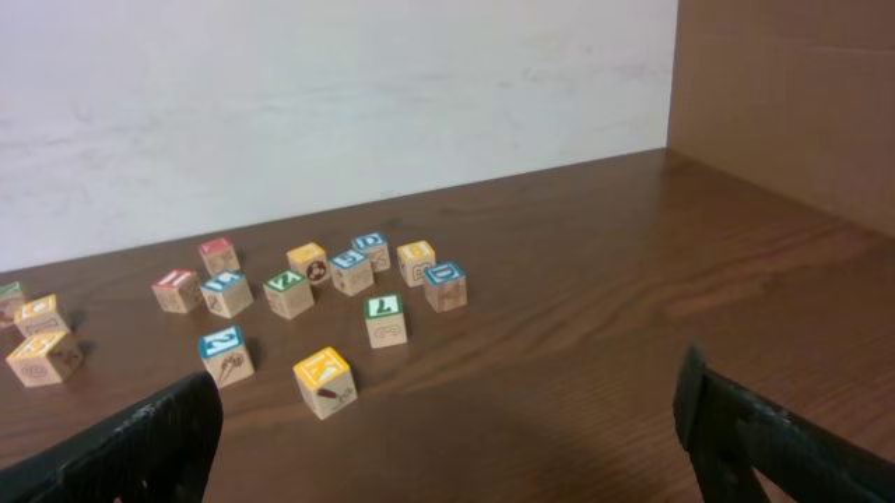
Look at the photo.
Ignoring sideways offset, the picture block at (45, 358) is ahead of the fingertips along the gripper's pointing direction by 209 millimeters.
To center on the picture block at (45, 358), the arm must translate left.
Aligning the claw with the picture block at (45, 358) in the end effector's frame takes 311 millimeters to the left and 151 millimeters down.
